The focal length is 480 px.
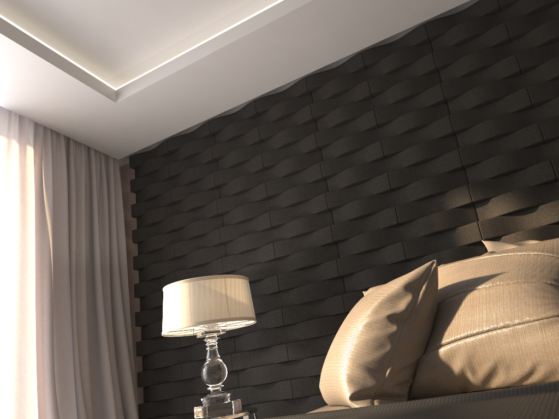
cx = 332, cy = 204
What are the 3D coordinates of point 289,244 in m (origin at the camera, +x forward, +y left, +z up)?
(2.89, 0.26, -0.24)

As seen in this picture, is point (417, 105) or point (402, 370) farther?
point (417, 105)

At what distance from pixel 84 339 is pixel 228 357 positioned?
907 mm

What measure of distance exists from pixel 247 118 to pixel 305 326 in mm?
1445

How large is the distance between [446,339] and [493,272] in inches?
9.6

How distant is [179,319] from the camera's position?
2.23 m

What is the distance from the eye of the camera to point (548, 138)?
91.0 inches

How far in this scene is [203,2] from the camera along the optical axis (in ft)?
8.48

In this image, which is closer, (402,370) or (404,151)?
(402,370)

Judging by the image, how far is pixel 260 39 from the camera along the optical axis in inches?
105

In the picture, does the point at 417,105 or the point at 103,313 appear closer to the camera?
the point at 417,105

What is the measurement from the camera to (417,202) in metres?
2.57

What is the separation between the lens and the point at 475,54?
8.41 ft

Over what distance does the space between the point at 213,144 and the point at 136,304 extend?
1286 mm

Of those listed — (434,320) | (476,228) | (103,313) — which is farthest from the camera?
(103,313)

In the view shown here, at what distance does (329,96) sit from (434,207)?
97 cm

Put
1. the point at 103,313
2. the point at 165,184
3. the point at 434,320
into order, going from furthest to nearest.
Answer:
the point at 165,184 > the point at 103,313 > the point at 434,320

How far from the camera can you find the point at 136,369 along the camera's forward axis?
3340 millimetres

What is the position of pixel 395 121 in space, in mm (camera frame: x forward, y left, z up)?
(2725, -359, 473)

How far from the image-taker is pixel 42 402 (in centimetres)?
261

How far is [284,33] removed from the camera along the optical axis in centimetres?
265

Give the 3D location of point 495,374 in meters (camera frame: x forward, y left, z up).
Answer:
(1.26, -0.43, -0.45)

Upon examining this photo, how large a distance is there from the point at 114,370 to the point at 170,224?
100 cm
